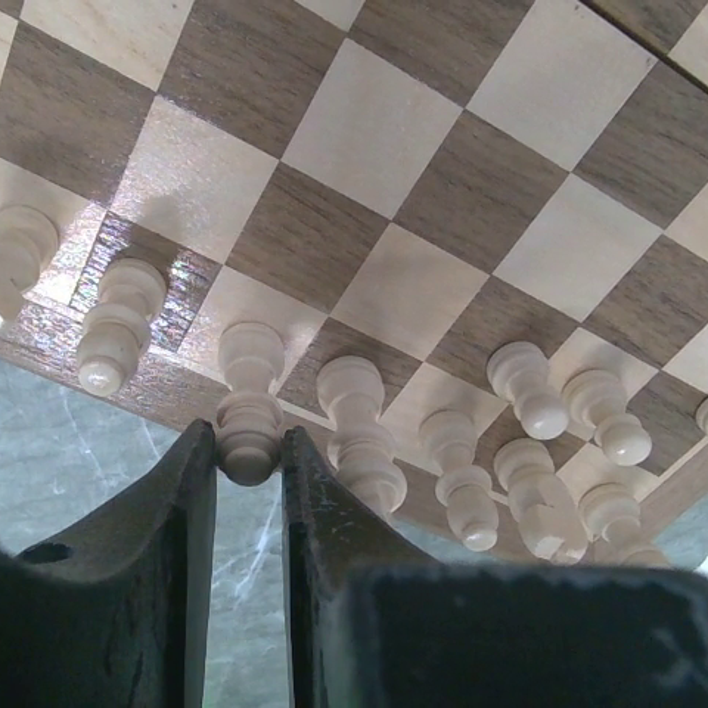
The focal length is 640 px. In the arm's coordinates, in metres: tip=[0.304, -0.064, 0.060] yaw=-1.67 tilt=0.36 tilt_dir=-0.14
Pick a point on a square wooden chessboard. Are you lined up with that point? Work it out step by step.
Square wooden chessboard: at (418, 180)
Going straight down, the gripper lands at: (255, 400)
Offset right in the picture ≈ 0.038 m
Offset up in the picture ≈ 0.052 m
Picture right, in the arm's axes = (cos(yaw), sin(yaw)) = (cos(-1.67), sin(-1.67)) = (-0.099, -0.995)
Picture up, in the arm's axes = (-sin(yaw), cos(yaw)) = (0.995, -0.099)
Move = offset right · picture right + offset up · picture up = 0.038 · (-0.099, -0.995) + 0.052 · (0.995, -0.099) = (0.048, -0.043) m
Target = tip + move = (0.304, -0.064) + (0.048, -0.043) = (0.352, -0.107) m
Distance to move = √(0.048² + (-0.043)²) = 0.064 m
Lined up (within 0.02 m)? 0.064 ≥ 0.02, so no
